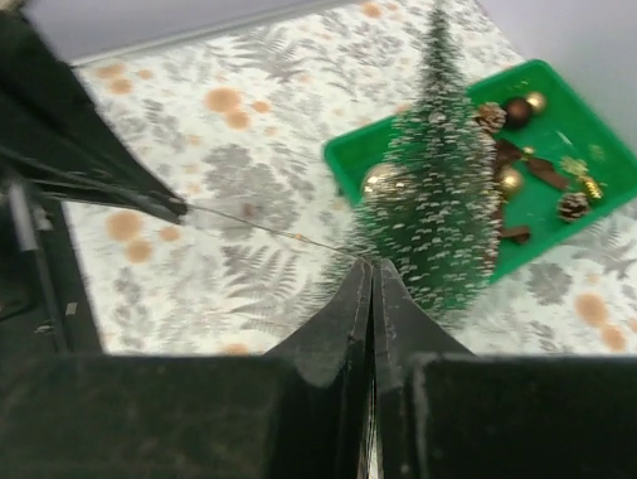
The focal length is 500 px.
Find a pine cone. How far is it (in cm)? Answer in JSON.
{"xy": [574, 206], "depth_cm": 63.8}
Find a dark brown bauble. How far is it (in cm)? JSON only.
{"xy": [518, 109], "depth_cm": 69.5}
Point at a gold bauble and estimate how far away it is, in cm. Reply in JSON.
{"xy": [510, 180], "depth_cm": 64.0}
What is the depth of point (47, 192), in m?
0.25
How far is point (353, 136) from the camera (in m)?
0.61
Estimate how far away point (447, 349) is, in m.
0.08
